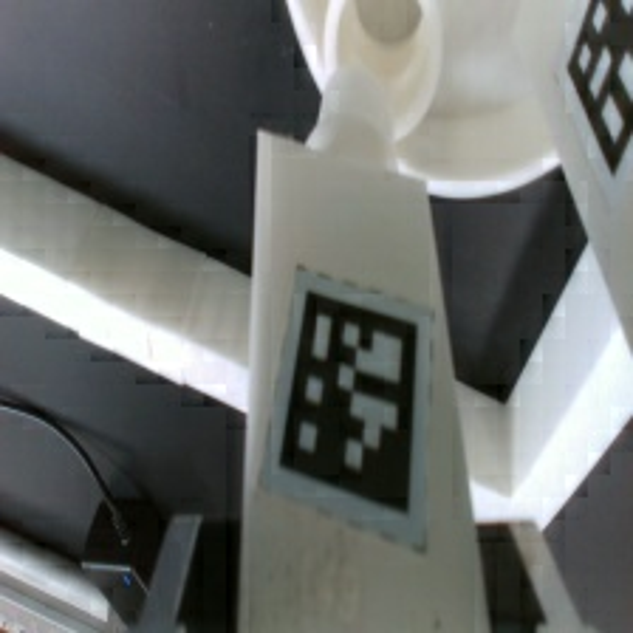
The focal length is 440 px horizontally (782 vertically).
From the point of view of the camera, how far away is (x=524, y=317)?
19.8 centimetres

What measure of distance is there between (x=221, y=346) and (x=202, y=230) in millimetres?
35

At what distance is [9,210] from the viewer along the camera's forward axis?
206 mm

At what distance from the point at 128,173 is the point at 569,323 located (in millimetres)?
194

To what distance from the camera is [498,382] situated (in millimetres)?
218

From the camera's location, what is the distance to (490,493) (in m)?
0.20

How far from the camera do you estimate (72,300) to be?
0.20 meters

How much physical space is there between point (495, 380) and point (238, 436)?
0.510 ft

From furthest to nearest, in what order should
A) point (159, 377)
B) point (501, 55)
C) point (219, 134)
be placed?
1. point (159, 377)
2. point (219, 134)
3. point (501, 55)

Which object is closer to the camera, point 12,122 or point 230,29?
point 230,29

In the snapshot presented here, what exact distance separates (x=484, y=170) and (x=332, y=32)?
0.175ft

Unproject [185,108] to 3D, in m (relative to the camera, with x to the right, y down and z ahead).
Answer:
(-0.057, -0.047, 0.186)

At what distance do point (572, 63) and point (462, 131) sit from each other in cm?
5.5

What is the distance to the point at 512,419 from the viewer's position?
0.697 feet

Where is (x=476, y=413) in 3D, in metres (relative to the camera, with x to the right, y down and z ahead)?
(0.075, 0.028, 0.217)

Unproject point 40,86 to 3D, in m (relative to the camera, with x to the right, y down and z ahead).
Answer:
(-0.122, -0.055, 0.195)

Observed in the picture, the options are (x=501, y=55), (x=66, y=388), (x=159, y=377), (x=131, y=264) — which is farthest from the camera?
(x=66, y=388)

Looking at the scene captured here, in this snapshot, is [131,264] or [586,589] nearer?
[131,264]

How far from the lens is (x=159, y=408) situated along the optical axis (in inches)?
11.41

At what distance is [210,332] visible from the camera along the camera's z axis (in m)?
0.20

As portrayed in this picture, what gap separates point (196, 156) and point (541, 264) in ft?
0.48

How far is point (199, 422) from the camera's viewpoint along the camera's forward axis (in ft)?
0.94

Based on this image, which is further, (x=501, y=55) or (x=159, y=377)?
(x=159, y=377)
